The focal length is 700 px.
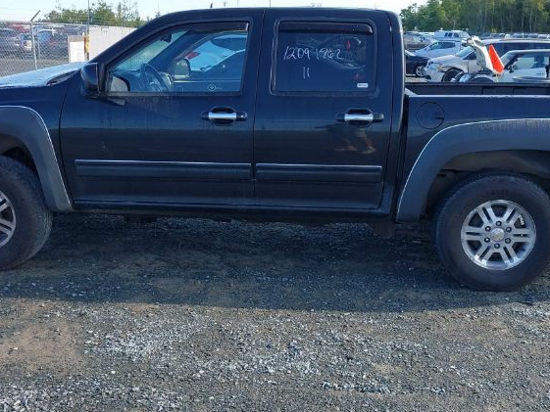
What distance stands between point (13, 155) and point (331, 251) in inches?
103

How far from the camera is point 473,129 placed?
4665 mm

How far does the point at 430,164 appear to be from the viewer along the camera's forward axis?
4.72 m

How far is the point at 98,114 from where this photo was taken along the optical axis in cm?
501

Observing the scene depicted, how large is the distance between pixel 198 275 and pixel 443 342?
1.91 metres

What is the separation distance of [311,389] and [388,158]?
183 centimetres

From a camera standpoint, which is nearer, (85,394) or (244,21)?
(85,394)

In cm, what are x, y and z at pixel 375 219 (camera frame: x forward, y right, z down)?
(499, 72, 10)

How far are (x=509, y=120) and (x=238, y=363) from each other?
2404mm

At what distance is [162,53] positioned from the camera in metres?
5.10

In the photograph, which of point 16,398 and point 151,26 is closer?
point 16,398

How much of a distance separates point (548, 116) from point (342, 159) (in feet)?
4.66

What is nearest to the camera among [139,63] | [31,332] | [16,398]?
[16,398]

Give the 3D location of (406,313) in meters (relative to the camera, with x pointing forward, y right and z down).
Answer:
(4.57, 0.86, 0.70)

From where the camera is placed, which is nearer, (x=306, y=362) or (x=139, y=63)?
(x=306, y=362)

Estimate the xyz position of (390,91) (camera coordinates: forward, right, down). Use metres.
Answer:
(4.79, 0.80, -0.79)

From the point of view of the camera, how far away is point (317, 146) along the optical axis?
4831mm

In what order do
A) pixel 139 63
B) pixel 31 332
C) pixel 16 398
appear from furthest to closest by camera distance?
pixel 139 63, pixel 31 332, pixel 16 398

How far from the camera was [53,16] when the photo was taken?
4052cm

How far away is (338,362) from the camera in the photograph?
12.8ft

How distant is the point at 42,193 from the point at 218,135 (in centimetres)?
138

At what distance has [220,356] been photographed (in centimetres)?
398

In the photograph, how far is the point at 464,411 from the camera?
11.2ft
